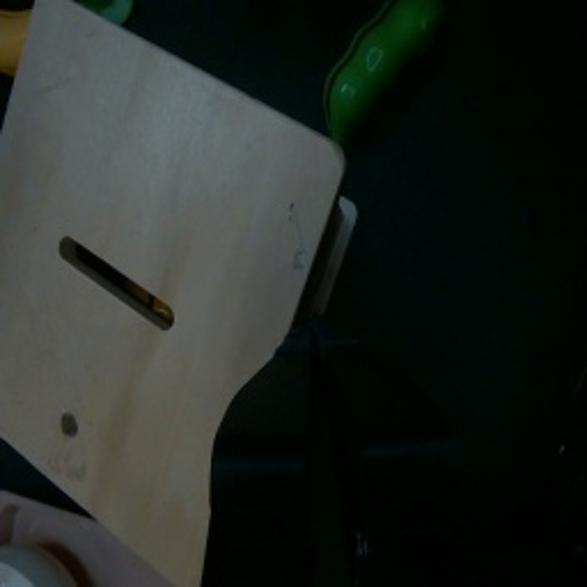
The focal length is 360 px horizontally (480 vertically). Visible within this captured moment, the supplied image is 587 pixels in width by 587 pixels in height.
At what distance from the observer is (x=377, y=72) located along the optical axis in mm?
205

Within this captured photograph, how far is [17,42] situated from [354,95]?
24.4cm

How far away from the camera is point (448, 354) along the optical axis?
0.715 ft

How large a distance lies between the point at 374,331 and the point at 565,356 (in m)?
0.11

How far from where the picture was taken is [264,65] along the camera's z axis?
23.6 centimetres

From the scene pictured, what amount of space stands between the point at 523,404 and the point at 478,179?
10.3 centimetres

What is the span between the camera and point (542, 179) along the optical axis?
0.21m

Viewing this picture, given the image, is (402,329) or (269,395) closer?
(269,395)

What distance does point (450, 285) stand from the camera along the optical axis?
0.713 feet

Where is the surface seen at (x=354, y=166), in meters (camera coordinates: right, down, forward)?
(0.037, -0.060, 0.229)

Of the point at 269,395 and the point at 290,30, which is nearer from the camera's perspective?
the point at 269,395

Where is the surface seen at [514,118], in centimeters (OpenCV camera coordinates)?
(12.8, -7.6, 20.9)

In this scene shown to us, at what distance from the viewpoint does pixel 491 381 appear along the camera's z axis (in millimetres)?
213

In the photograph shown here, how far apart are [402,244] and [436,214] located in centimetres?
2.4

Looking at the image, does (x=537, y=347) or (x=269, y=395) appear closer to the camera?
(x=269, y=395)

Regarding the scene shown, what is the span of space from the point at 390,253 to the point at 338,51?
101 mm

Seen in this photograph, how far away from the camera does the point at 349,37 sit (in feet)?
0.74

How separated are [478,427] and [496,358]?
3.3 cm

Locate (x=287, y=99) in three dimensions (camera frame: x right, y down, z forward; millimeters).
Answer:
(-5, -93, 233)

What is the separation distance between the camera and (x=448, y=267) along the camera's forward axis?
0.714 ft

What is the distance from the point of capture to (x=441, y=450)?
7.1 cm
